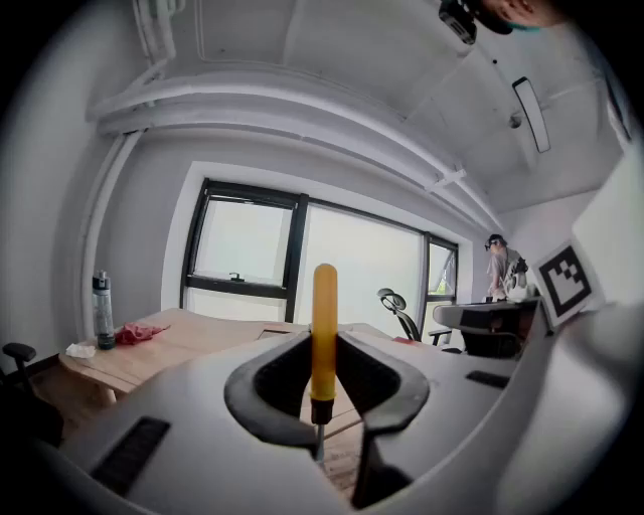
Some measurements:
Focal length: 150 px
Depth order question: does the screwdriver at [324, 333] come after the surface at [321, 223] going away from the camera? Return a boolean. false
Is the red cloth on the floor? No, it is on the wooden table.
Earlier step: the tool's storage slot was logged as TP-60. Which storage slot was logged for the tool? Slot TP-60.
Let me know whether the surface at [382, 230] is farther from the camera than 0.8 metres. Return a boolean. true
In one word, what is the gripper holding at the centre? Screwdriver
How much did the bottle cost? Can't tell from the photo.
